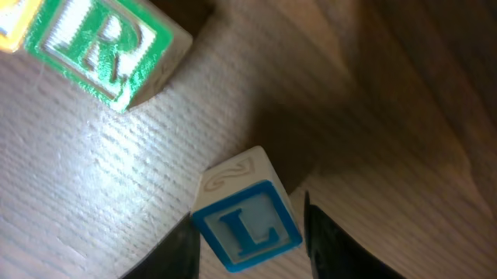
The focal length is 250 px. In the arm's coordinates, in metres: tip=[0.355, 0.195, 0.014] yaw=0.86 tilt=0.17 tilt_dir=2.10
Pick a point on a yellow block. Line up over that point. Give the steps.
Yellow block: pixel (14, 29)
Going straight down, the gripper lands at: (245, 230)
Gap right in the image ≈ -0.060 m
Gap up in the image ≈ 0.068 m
Image right, in the arm's axes = (cos(yaw), sin(yaw)) = (cos(0.86), sin(0.86)) = (0.652, 0.758)
Image up, in the arm's axes = (-sin(yaw), cos(yaw)) = (-0.758, 0.652)
Move = gap right × image right + gap up × image up = -0.060 × (0.652, 0.758) + 0.068 × (-0.758, 0.652) = (-0.091, -0.001) m
New position = tip + move = (0.355, 0.195) + (-0.091, -0.001) = (0.264, 0.194) m
Distance to move = √((-0.091)² + (-0.001)²) = 0.091 m
Lined up before moving (within 0.02 m)? 0.091 ≥ 0.02, so no
